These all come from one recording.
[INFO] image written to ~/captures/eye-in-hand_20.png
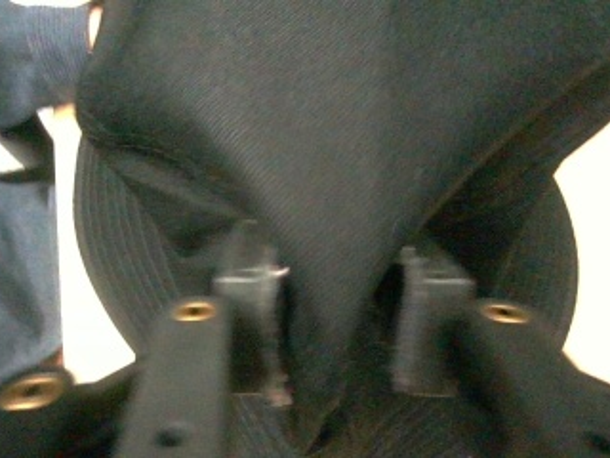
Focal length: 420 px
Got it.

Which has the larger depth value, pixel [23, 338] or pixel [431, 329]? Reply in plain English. Between pixel [431, 329] and pixel [23, 338], the one that lies farther from the camera is pixel [23, 338].
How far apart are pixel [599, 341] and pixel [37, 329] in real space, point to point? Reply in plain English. The Euclidean distance from pixel [599, 341] to pixel [37, 329] measures 479 millimeters.
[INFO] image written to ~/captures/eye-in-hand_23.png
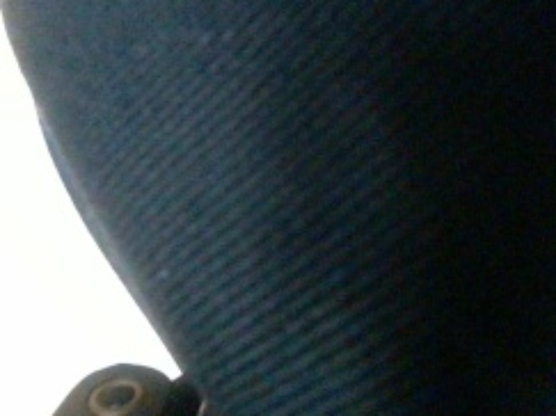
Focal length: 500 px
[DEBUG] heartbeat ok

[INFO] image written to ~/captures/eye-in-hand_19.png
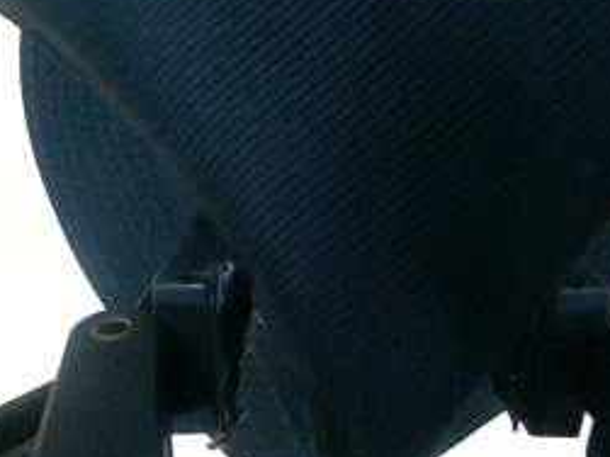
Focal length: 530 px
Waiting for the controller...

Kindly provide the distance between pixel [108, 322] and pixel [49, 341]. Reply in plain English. As the crow flies, pixel [108, 322] to pixel [49, 341] is 149 millimeters.
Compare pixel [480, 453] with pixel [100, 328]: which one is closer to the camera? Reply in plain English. Comparing how far pixel [480, 453] and pixel [100, 328] are from the camera, the nearer is pixel [100, 328].
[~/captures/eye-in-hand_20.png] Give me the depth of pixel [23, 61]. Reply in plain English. The estimated depth of pixel [23, 61] from the camera is 323 millimeters.
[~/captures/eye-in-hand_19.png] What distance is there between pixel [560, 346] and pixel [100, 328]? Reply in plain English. The real-world distance between pixel [560, 346] and pixel [100, 328] is approximately 66 millimeters.
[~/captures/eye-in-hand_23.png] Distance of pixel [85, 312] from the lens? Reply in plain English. Pixel [85, 312] is at a depth of 197 millimeters.
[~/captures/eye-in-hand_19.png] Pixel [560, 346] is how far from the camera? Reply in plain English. The distance from the camera to pixel [560, 346] is 78 millimeters.
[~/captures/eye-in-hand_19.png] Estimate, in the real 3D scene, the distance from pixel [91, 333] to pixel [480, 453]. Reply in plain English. Taking depth into account, pixel [91, 333] and pixel [480, 453] are 174 millimeters apart.
